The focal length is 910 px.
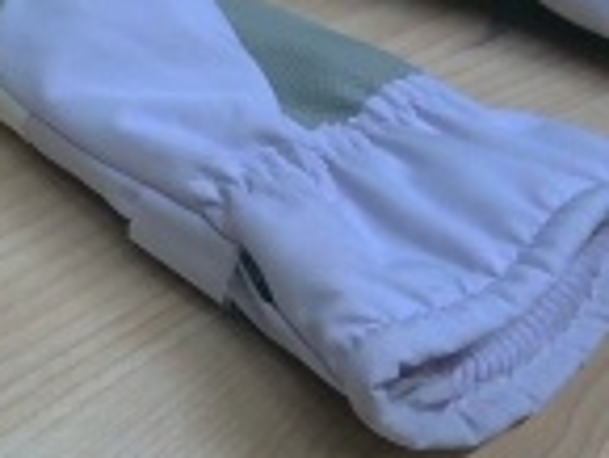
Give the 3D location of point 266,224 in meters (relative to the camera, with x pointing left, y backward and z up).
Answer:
(0.008, -0.182, 0.001)

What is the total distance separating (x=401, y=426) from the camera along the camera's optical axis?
16.7 cm

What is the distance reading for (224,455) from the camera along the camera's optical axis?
168 millimetres

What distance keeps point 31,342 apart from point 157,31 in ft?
0.28

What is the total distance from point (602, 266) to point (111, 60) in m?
0.12

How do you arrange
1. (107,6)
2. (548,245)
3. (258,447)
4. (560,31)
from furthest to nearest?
(560,31) > (107,6) > (548,245) > (258,447)

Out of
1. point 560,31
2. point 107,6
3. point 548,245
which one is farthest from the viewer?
point 560,31

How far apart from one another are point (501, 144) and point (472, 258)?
0.04m

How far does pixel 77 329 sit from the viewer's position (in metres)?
0.18

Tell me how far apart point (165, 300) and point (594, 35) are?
24.6 cm

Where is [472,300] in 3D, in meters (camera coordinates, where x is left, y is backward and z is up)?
(-0.030, -0.181, -0.013)

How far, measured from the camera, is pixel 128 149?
0.20 m

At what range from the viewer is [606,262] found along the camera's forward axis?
21.7 centimetres

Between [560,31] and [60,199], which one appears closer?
[60,199]

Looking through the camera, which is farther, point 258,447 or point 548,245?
point 548,245

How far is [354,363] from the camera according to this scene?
162 millimetres

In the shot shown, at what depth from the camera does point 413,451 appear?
182mm

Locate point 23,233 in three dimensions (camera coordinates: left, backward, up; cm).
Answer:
(6.5, -20.3, -0.1)

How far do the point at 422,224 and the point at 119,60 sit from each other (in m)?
0.08

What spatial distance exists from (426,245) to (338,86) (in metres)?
0.05

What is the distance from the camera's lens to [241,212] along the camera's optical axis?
0.18 meters

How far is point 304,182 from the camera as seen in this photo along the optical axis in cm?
20.0
